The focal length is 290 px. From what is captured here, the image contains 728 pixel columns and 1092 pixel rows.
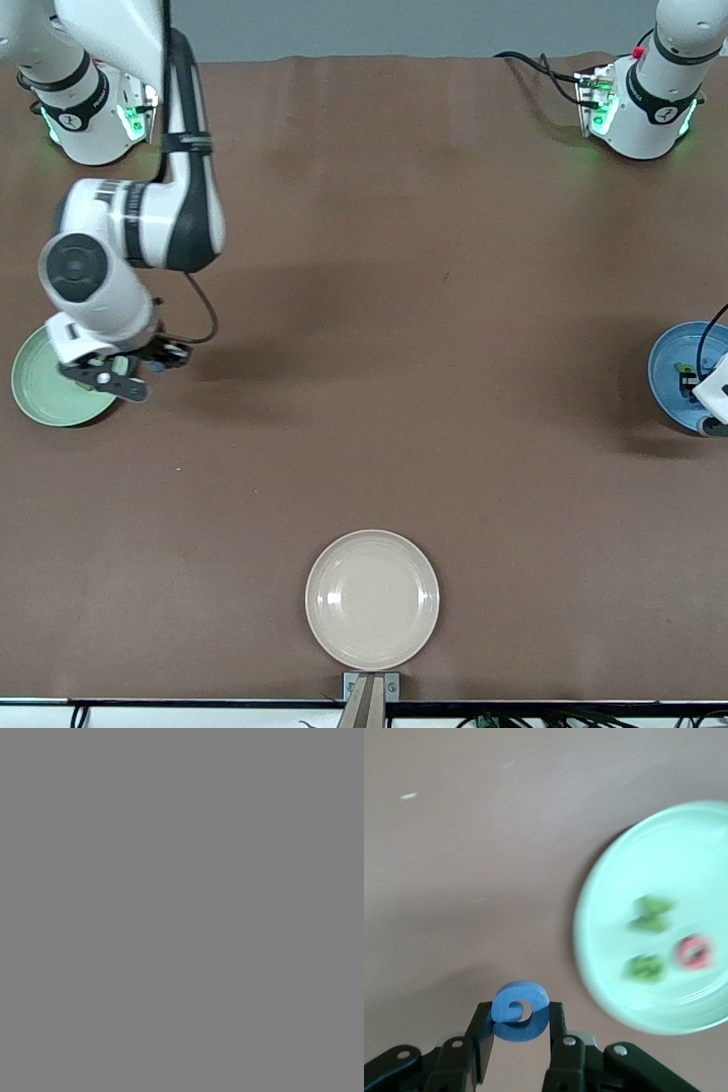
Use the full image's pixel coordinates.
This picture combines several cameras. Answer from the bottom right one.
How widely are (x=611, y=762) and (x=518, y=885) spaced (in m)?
0.127

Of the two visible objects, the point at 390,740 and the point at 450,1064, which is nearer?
the point at 450,1064

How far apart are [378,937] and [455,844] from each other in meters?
0.103

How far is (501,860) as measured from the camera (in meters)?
0.244

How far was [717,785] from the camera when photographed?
257 millimetres

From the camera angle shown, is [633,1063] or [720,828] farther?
[720,828]

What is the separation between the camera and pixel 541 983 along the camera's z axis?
0.267 metres

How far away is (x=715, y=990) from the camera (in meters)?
0.282

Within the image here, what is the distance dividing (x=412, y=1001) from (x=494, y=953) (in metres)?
0.084

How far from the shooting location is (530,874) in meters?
0.249

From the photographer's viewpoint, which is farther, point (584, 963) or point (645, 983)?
point (645, 983)

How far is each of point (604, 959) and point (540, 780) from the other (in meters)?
0.161

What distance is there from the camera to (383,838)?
9.05 inches

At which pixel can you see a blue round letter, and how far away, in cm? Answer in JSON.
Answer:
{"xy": [518, 1010], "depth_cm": 14.7}

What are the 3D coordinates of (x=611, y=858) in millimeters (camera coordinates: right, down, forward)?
(52, -41, 236)

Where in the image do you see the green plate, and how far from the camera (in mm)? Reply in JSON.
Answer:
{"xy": [720, 864], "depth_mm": 263}

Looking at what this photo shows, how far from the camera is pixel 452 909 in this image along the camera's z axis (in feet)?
0.808

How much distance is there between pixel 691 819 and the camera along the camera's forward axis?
0.801 feet

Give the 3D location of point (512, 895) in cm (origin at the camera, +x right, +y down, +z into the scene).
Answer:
(-2.9, -1.3, 25.0)
